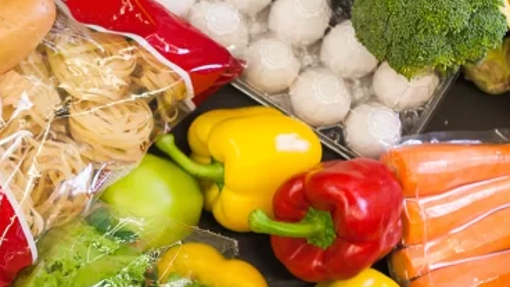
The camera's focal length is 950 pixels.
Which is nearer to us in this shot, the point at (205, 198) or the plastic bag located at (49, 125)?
the plastic bag located at (49, 125)
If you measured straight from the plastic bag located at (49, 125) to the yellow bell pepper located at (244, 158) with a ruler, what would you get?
0.134 meters
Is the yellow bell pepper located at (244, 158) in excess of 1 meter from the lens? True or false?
false
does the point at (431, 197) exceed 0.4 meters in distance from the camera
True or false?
true
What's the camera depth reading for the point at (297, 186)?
0.600 meters
